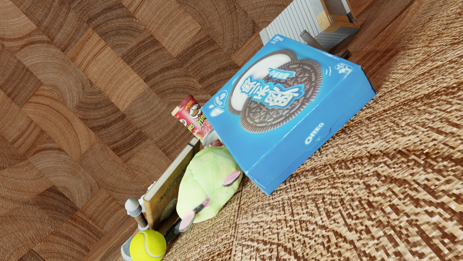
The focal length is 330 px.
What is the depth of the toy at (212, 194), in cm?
60.3
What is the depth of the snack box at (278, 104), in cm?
51.4
